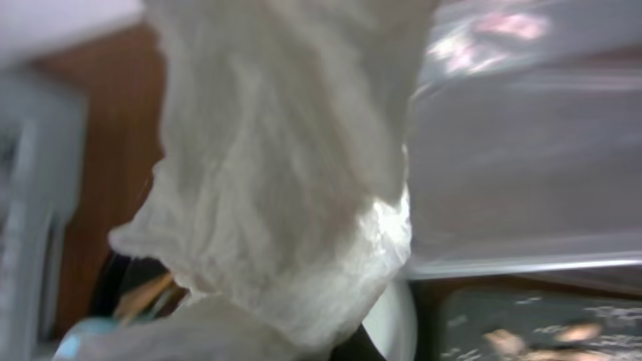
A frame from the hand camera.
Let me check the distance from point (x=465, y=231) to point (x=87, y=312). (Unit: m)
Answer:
roughly 0.412 m
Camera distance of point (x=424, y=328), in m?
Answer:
0.273 m, roughly.
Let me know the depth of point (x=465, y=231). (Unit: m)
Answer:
0.286 m.
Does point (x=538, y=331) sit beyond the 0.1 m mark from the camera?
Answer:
yes
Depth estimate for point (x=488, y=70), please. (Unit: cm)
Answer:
Approximately 31.0 cm.
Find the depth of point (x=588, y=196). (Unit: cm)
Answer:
About 27.0 cm from the camera.
